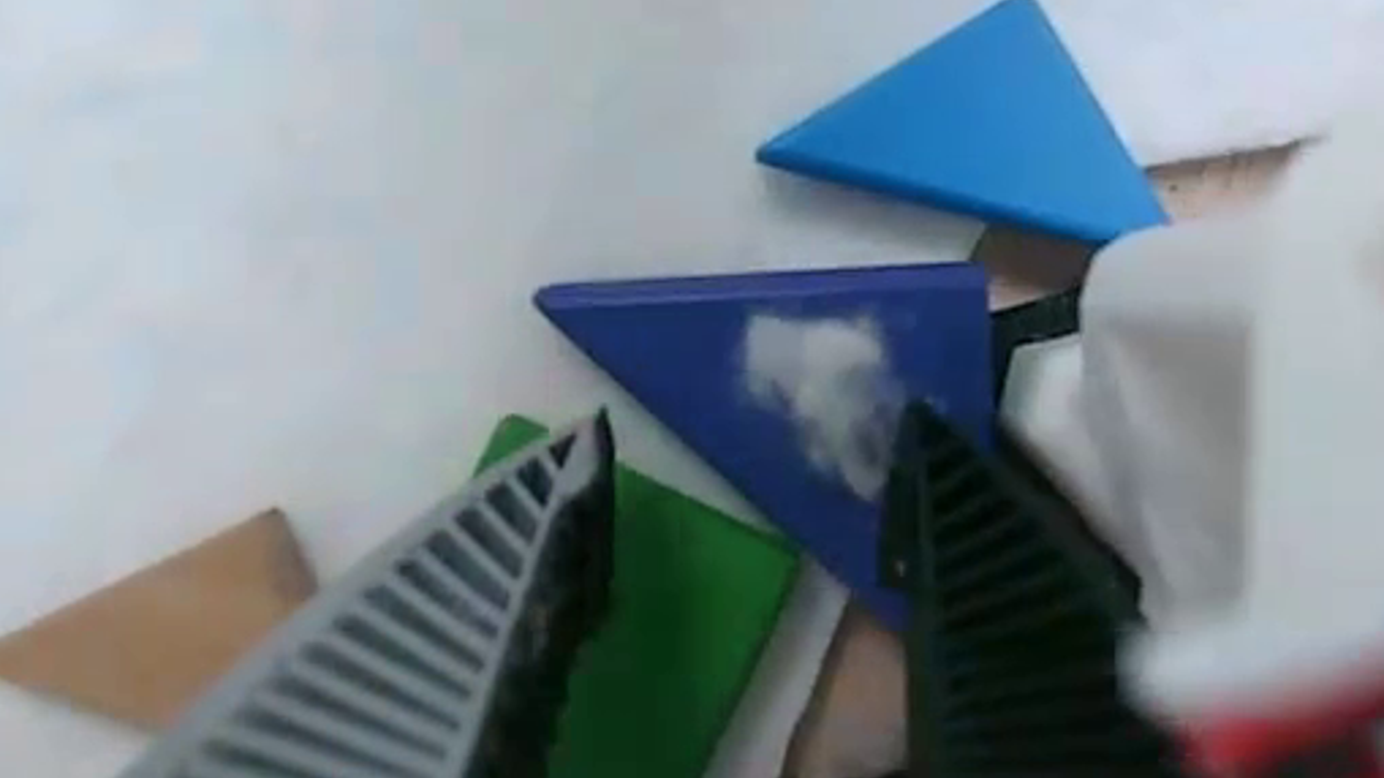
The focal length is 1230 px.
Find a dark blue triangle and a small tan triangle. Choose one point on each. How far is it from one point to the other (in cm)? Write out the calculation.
Dark blue triangle: pixel (670, 335), depth ≈ 13.8 cm
Small tan triangle: pixel (145, 646), depth ≈ 14.6 cm
Difference across the image ≈ 7.2 cm
Depth difference = 14.6 - 13.8 = 0.8 cm
Straight-line distance = √(difference across the image² + depth difference²) = √(7.2² + 0.8²) = 7.2 cm
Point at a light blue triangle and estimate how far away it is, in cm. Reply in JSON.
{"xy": [985, 129], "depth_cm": 14.0}
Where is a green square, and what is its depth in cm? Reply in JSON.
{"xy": [700, 580], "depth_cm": 14.0}
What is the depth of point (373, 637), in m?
0.094
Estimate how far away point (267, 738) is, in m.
0.085
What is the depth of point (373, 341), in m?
0.146
